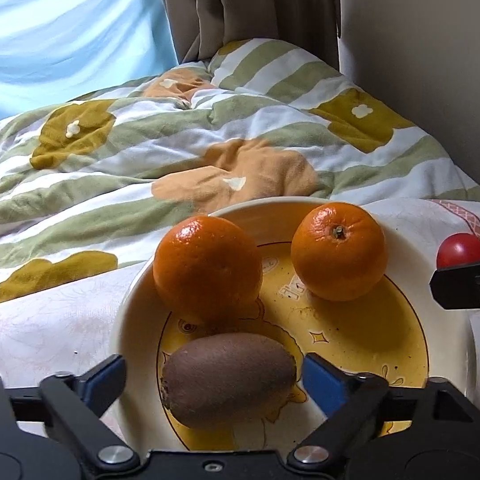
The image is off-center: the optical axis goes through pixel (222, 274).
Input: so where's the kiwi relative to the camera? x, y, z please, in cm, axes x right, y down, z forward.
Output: (0.3, 4.3, 14.6)
